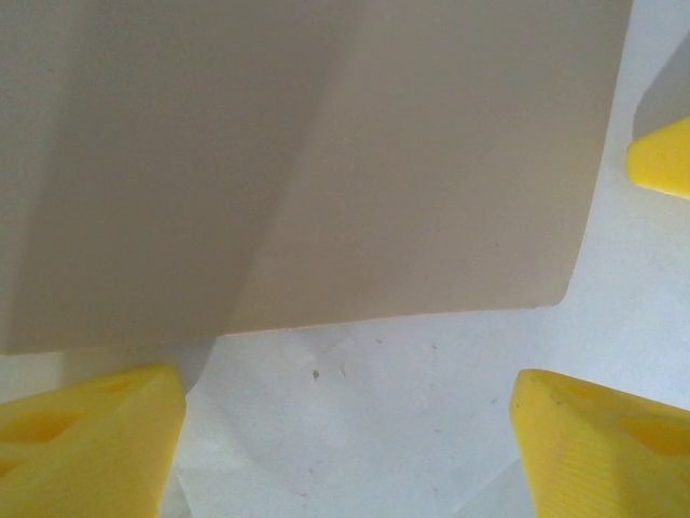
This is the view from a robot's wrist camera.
> How far does the spot at pixel (371,124) lie from the point of view of this shot?
approx. 10.4 cm
> Tell me: the spot at pixel (616,189) or the spot at pixel (658,225), which is nearer the camera?
the spot at pixel (616,189)
> For my depth test, please say which of the spot at pixel (102,40) and the spot at pixel (562,167) is the farther object.
the spot at pixel (562,167)
> Work out how far the spot at pixel (454,161) is from the camera's viewpoint.
approx. 12.1 cm
